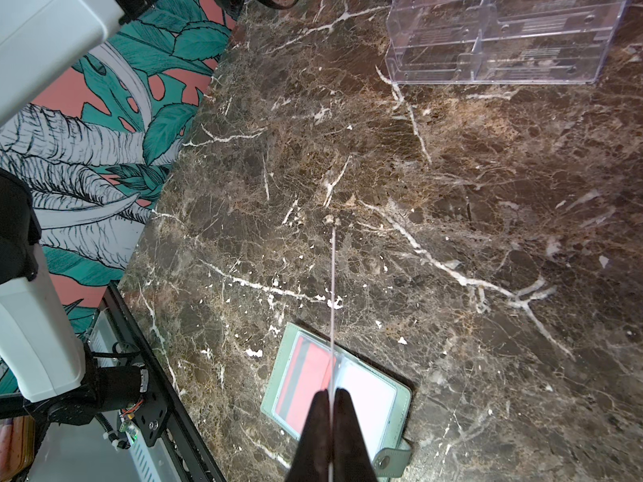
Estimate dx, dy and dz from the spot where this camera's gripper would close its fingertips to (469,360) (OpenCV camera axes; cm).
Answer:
(12.4, 4.2, 13.1)

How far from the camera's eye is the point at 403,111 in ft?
1.07

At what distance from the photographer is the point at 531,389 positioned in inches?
7.72

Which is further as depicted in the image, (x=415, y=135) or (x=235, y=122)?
(x=235, y=122)

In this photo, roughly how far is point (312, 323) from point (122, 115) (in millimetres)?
604

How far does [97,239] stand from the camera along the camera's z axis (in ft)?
2.08

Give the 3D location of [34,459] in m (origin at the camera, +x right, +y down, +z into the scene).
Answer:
(-0.700, 0.498, 0.661)

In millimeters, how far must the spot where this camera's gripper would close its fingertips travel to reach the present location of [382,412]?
186

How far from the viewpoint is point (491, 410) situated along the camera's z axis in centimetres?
20.6

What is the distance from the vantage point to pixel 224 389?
37.3cm

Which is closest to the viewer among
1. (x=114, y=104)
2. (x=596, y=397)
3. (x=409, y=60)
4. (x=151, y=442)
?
(x=596, y=397)

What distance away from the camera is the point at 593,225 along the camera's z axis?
201 mm

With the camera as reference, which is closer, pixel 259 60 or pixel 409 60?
pixel 409 60

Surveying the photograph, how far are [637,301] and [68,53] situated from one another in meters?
0.42

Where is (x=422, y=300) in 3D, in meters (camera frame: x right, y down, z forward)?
(0.098, 0.054, 0.257)

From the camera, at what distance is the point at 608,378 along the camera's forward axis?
17.6cm

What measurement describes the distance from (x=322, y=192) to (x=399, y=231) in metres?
0.12

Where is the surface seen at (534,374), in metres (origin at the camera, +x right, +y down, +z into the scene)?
(0.162, 0.095, 0.198)

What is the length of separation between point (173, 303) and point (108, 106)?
16.15 inches

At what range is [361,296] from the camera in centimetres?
29.4

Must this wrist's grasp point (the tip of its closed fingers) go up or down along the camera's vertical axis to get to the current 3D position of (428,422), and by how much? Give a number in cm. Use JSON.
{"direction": "down", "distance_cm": 9.4}

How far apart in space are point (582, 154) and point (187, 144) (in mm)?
679

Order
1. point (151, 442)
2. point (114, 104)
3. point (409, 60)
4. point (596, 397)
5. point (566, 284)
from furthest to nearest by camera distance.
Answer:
1. point (114, 104)
2. point (151, 442)
3. point (409, 60)
4. point (566, 284)
5. point (596, 397)

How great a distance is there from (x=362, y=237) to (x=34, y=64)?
0.946ft

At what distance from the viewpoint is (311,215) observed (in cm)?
36.5

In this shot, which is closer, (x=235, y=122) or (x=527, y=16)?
(x=527, y=16)

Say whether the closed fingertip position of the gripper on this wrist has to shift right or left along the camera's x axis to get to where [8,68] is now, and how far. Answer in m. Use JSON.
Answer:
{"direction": "left", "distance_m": 0.203}
